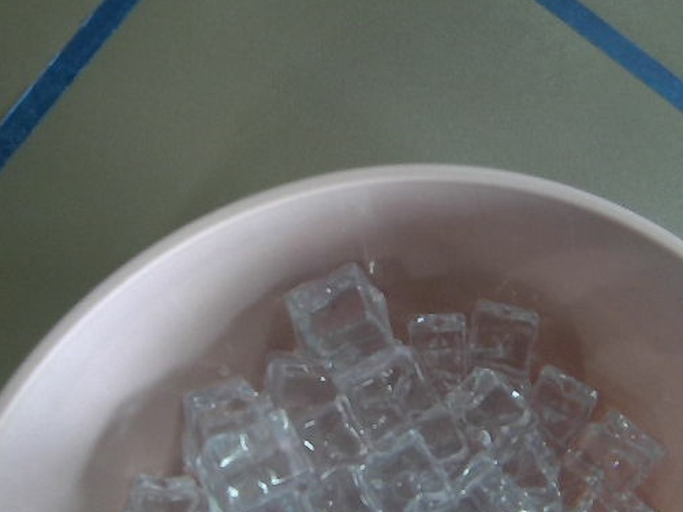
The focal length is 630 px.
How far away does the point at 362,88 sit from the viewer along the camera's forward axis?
9.12 inches

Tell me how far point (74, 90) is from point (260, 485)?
0.150 meters

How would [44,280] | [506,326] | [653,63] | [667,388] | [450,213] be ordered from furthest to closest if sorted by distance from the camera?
[653,63], [44,280], [506,326], [667,388], [450,213]

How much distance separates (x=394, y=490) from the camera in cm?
17.3

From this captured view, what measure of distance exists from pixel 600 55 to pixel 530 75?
0.029 metres

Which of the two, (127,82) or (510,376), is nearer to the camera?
(510,376)

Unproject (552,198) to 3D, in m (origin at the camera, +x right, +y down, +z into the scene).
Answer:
(0.045, -0.012, 0.135)

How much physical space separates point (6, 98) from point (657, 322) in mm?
218

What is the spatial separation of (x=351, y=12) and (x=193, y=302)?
133 millimetres

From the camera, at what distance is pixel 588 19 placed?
241 millimetres

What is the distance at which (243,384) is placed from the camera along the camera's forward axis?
7.42 inches

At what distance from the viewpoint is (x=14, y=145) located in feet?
0.721

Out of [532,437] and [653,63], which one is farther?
[653,63]

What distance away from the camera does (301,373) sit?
0.609ft

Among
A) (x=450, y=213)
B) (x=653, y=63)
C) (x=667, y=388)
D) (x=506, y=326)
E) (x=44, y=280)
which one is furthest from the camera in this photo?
(x=653, y=63)

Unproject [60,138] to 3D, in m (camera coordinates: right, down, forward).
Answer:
(-0.098, -0.041, 0.221)

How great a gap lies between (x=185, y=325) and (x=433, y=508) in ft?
0.277

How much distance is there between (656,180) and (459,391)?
0.120 m

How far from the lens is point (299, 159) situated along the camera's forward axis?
0.747 feet

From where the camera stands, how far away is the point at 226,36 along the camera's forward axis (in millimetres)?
229

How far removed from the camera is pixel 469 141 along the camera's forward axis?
233 millimetres

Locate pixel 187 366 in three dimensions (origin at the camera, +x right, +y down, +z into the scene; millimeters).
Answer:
(-45, 32, 185)

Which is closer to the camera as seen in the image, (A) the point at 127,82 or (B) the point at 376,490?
(B) the point at 376,490
